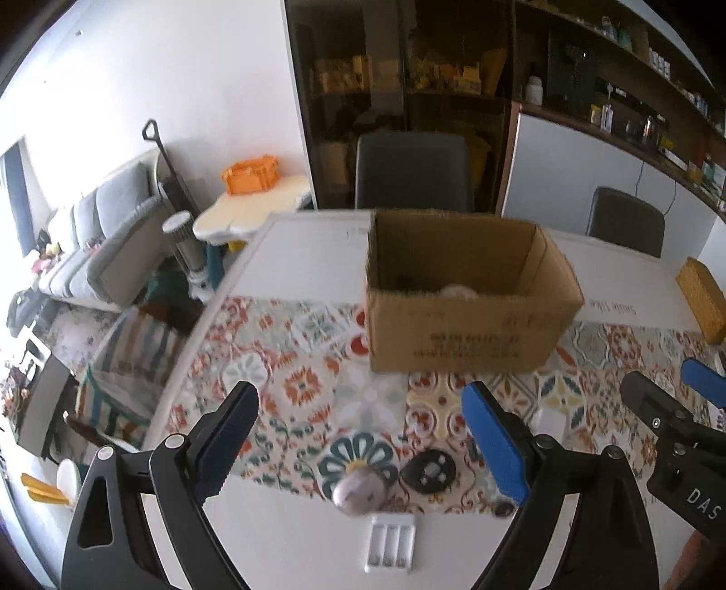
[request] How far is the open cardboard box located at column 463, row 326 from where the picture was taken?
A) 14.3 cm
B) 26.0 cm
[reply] B) 26.0 cm
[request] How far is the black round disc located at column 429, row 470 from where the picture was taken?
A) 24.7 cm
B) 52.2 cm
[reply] A) 24.7 cm
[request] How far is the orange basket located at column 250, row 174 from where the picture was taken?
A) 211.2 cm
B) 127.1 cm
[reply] B) 127.1 cm
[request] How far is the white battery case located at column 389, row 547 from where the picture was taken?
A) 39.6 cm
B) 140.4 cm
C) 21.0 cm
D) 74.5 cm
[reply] C) 21.0 cm
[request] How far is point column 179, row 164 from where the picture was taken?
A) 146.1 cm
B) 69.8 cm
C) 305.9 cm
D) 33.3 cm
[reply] A) 146.1 cm
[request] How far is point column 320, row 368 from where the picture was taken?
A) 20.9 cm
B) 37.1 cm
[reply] B) 37.1 cm
